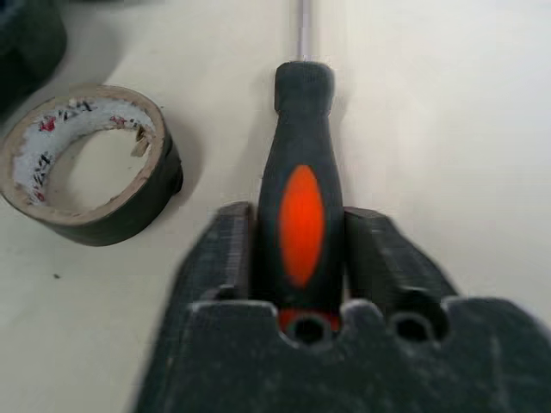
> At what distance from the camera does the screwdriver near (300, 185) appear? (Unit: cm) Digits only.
9.6
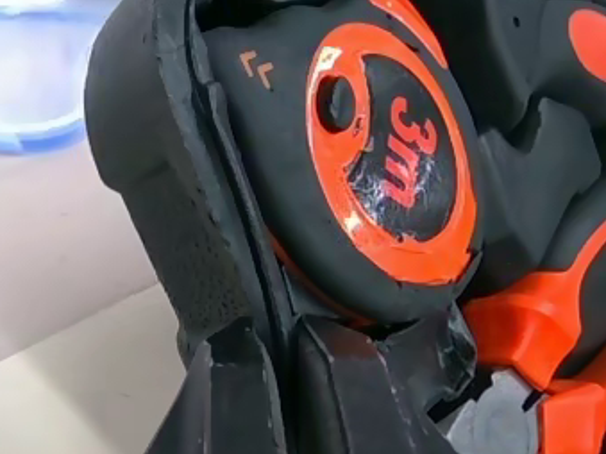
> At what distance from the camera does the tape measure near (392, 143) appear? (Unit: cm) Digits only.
11.9
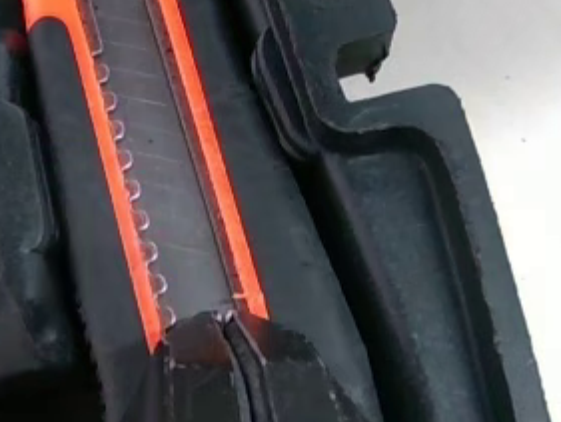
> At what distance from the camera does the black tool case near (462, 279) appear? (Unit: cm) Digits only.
9.9
